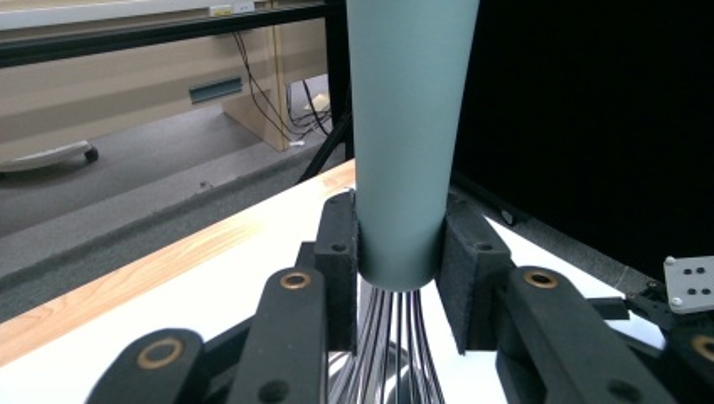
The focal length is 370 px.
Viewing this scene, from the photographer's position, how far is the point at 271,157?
1.72 meters

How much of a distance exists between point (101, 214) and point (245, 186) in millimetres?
533

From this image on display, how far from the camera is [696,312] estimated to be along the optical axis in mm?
258

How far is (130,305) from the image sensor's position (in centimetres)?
39.5

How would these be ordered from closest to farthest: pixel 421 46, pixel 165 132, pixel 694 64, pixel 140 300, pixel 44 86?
pixel 421 46, pixel 140 300, pixel 694 64, pixel 44 86, pixel 165 132

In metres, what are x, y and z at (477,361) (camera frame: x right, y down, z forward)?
(0.120, 0.159, 0.364)

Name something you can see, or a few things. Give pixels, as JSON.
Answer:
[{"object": "wires", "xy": [388, 345]}]

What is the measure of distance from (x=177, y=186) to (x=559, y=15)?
4.706ft

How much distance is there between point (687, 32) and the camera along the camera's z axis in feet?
1.78

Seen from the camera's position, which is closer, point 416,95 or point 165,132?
point 416,95

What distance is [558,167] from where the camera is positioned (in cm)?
77.4

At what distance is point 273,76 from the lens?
152.0 cm

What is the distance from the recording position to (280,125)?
1.66 m

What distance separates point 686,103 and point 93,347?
872mm

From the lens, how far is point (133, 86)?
1204 mm

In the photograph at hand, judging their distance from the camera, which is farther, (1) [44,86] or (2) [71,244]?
(2) [71,244]

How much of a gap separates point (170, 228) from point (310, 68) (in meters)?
0.88

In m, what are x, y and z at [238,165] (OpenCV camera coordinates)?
(-0.538, -0.165, 1.650)
